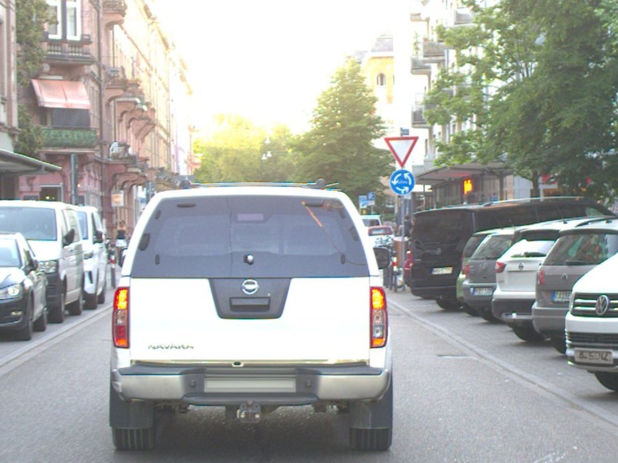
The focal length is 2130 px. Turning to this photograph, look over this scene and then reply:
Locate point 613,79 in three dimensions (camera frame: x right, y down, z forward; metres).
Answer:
(6.67, -3.32, 46.76)

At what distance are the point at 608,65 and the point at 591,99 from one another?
970mm

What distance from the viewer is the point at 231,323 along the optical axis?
42.5ft

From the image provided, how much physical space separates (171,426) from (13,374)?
7.43 m

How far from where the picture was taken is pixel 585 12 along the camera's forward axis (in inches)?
1871

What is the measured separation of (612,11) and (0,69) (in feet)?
55.0

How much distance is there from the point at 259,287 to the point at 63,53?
2591 inches

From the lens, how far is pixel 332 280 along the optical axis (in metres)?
12.9

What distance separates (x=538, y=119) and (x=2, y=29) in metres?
15.6

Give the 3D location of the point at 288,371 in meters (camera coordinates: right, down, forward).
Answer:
(-0.12, 0.85, 12.98)

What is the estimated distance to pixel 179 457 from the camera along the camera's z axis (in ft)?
45.6

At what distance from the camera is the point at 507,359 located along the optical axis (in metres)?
25.0

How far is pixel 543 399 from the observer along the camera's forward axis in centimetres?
1884

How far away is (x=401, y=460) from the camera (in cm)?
1369

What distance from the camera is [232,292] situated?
1300 centimetres

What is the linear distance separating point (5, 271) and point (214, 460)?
14.5m

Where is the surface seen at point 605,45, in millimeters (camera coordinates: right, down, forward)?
(6588, -4118, 47460)

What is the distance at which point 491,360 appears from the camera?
24.8 m
